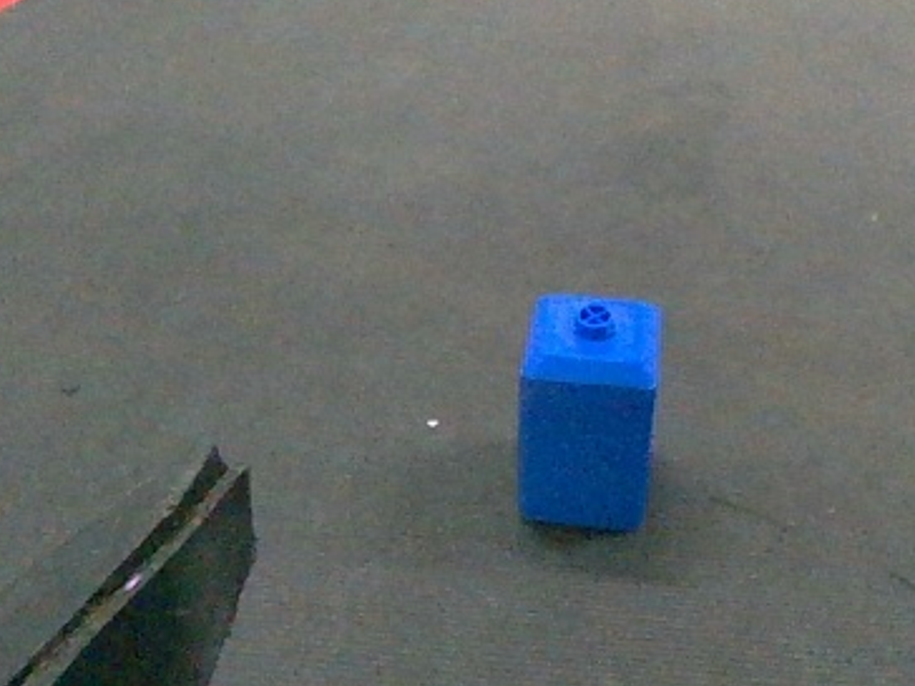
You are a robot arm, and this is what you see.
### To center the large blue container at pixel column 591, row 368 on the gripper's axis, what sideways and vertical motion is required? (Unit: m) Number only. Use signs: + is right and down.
[-0.006, 0.136]

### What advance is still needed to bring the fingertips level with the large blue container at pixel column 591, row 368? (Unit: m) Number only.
0.184

